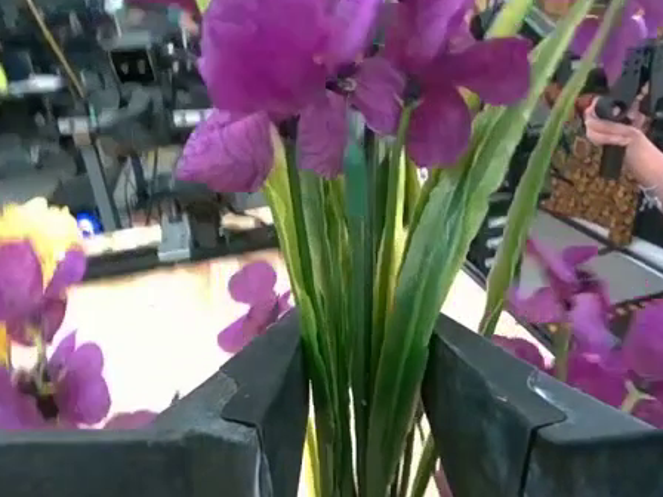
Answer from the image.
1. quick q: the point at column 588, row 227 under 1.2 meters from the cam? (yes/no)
No
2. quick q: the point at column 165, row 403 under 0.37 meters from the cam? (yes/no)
No
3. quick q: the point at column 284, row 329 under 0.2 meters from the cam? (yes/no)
Yes
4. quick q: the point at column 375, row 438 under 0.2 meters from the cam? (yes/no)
Yes
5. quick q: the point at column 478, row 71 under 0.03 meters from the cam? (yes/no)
No
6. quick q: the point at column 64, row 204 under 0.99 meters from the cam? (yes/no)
No
